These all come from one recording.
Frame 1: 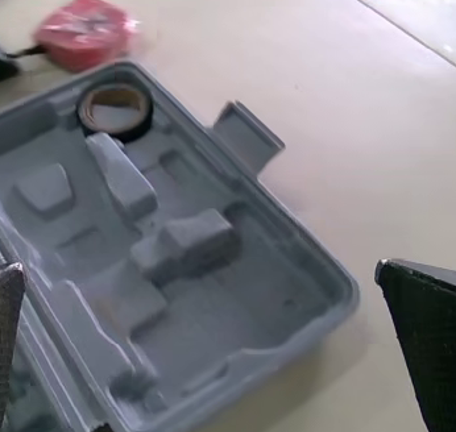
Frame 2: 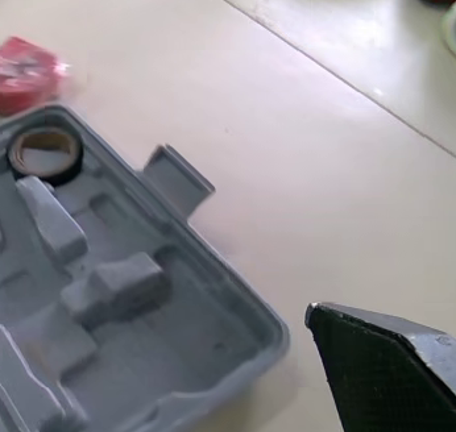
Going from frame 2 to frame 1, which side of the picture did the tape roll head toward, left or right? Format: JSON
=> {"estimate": "right"}
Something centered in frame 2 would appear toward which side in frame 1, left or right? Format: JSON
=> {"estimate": "right"}
